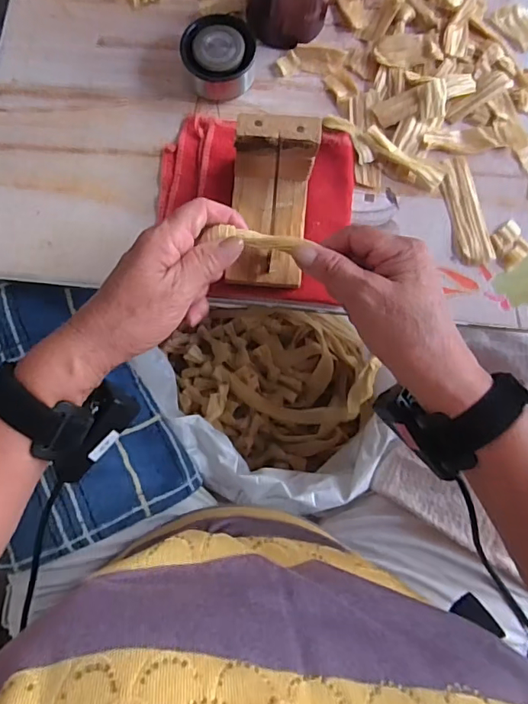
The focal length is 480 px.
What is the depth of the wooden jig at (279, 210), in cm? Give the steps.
Edge pixels: (280, 115), (265, 288)
Real span: about 13.3 cm
Span in the image = sqrt((280 - 265)^2 + (288 - 115)^2) = 174 px
Depth = focal length * real span / span in the image = 480 * 13.3 / 174 = 36.7 cm
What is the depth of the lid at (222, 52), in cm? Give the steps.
Edge pixels: (217, 13), (217, 103)
Real span: about 7.8 cm
Span in the image = 103 - 13 = 90 px
Depth = focal length * real span / span in the image = 480 * 7.8 / 90 = 41.6 cm
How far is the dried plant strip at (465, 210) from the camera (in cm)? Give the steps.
Edge pixels: (448, 158), (480, 266)
Real span: about 9.6 cm
Span in the image = sqrt((480 - 448)^2 + (266 - 158)^2) = 113 px
Depth = focal length * real span / span in the image = 480 * 9.6 / 113 = 40.8 cm
